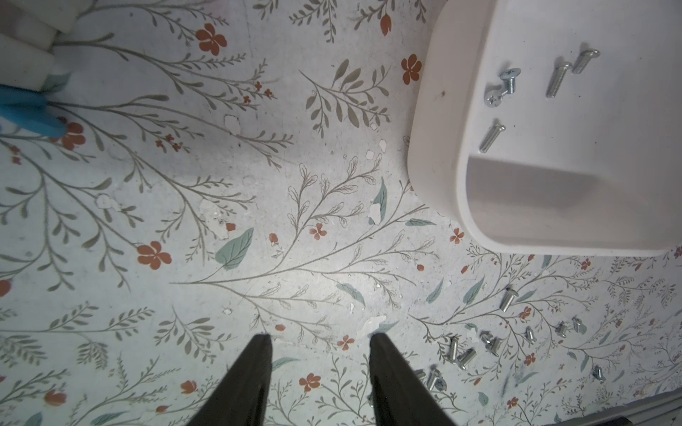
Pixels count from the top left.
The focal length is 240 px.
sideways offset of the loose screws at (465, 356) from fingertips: 14.8 centimetres to the right.
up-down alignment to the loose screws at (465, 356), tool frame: 15.5 centimetres down.
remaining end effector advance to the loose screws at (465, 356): 10.0 centimetres.
